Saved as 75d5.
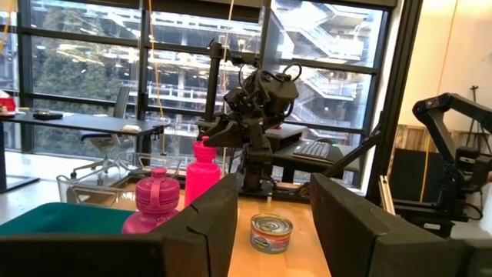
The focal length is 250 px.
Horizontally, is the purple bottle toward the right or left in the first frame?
left

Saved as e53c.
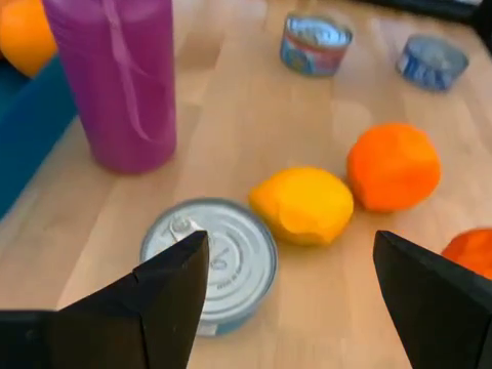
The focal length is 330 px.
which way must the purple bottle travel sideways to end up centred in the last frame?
right

